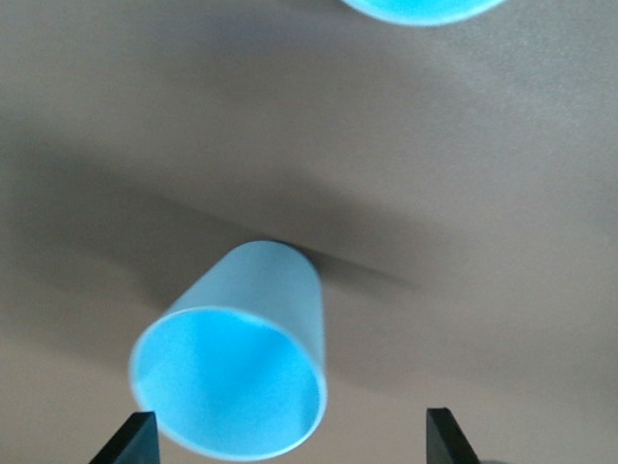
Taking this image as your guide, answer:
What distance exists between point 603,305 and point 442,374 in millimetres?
92

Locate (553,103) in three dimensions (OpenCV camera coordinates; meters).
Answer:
(0.106, -0.056, 0.195)

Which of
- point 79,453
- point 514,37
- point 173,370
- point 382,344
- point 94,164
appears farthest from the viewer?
point 79,453

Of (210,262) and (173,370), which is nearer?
(173,370)

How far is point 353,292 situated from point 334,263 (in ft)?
0.064

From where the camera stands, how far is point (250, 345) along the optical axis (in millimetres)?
245

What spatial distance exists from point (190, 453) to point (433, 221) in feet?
0.764

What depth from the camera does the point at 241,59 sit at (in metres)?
0.206

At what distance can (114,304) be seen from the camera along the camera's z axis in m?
0.269

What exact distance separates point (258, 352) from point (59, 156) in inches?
5.64

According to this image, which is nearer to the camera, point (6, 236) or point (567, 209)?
point (567, 209)

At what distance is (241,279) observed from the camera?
0.187 m

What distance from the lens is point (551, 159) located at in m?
0.204

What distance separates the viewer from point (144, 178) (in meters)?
0.235

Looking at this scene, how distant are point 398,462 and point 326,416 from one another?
0.195ft

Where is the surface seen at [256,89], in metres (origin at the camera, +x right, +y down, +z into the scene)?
(-0.024, -0.065, 0.210)

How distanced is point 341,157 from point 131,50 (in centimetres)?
10.7

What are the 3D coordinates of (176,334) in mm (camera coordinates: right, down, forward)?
(-63, 49, 215)

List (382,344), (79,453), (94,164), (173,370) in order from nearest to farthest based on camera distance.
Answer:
(173,370) → (94,164) → (382,344) → (79,453)

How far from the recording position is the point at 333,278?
0.798 ft

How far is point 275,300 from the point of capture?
17.9cm

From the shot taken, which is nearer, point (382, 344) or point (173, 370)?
point (173, 370)

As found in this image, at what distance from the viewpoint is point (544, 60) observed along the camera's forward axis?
0.621 feet
